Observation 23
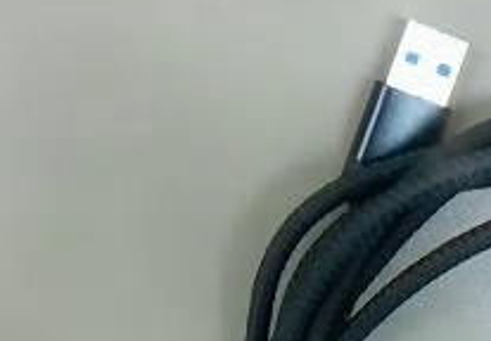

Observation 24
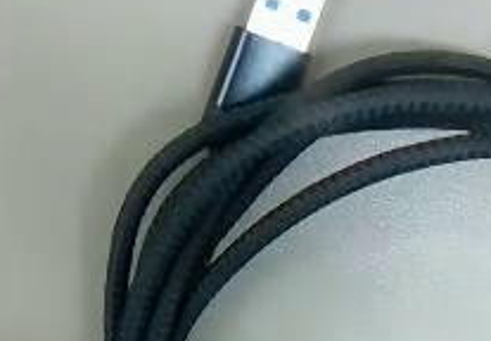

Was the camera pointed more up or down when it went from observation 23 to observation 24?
down
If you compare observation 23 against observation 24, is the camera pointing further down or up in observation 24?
down
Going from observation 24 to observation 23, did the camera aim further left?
yes
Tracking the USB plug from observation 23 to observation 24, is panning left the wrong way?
no
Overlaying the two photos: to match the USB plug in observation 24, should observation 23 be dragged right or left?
left
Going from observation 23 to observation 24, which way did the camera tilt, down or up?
down
